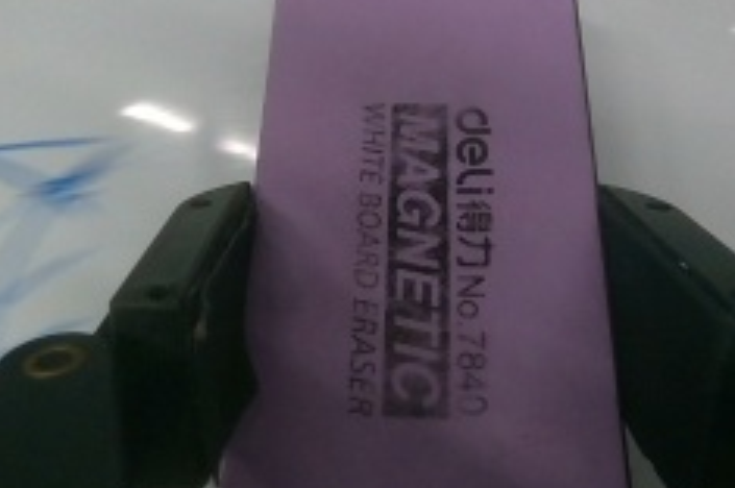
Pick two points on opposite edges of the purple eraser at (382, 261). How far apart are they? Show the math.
Actual size ≈ 4.3 cm
Endpoints: (254, 261), (598, 261)
Apparent size = 598 - 254 = 344 px
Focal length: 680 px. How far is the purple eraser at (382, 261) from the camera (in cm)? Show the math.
Distance = focal length * actual size / apparent size = 680 * 4.3 / 344 = 8.5 cm
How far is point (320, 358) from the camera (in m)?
0.083
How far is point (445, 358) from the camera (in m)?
0.081
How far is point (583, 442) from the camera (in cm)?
7.6
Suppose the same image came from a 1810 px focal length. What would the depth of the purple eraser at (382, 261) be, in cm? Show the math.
Distance = focal length * actual size / apparent size = 1810 * 4.3 / 344 = 22.6 cm
